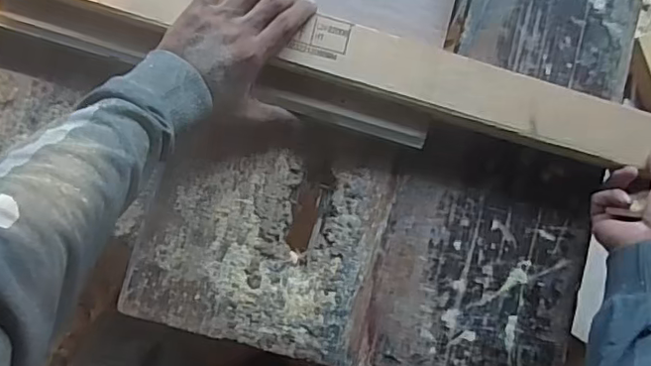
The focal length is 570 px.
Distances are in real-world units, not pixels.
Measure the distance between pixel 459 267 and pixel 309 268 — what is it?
0.151m

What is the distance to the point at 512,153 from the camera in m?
0.594

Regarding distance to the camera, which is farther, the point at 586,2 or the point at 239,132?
the point at 586,2

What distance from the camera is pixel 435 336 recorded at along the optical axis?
0.576 m

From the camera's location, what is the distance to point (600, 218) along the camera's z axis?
57.8 cm

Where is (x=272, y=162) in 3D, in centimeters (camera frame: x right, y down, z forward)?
(-5.3, -2.1, 56.7)

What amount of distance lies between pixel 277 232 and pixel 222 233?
55mm

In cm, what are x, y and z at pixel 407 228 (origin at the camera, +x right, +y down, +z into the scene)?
(8.2, 4.6, 58.0)

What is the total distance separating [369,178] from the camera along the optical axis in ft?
1.900

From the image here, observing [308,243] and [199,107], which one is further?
[308,243]

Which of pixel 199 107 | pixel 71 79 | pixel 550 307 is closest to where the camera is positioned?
pixel 199 107

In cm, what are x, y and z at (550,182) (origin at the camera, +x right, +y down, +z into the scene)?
(23.2, -0.1, 60.4)

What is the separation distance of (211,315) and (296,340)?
87 millimetres

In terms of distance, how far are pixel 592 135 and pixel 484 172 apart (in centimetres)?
10.7

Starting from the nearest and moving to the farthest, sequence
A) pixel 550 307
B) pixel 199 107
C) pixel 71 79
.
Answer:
pixel 199 107
pixel 71 79
pixel 550 307

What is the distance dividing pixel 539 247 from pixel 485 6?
0.258 m

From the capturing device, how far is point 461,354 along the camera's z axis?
1.903 ft

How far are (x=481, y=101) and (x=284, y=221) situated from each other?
223 millimetres

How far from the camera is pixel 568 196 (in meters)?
0.608

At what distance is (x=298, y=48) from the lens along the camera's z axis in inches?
20.81

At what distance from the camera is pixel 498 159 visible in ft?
1.946

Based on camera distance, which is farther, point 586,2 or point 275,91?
point 586,2

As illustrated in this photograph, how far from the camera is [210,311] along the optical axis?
1.810 ft
